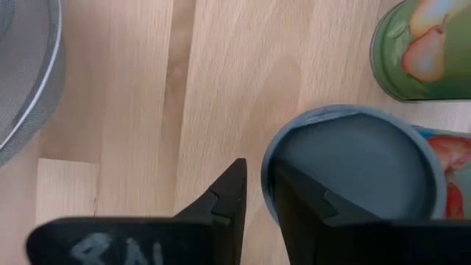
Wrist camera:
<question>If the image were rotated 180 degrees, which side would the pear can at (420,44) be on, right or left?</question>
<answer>left</answer>
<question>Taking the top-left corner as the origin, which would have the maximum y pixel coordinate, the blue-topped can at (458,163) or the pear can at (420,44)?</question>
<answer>the blue-topped can</answer>
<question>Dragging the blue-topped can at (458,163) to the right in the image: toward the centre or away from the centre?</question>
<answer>away from the centre</answer>
